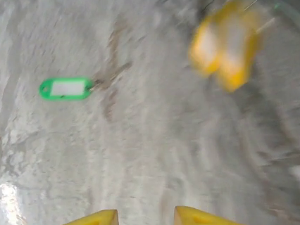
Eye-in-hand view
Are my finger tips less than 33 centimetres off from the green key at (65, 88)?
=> Yes
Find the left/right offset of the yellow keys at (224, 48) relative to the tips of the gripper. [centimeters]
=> Right by 4.6 centimetres
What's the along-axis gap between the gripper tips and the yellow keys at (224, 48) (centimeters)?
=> 9.2 centimetres
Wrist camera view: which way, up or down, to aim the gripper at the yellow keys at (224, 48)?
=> Up
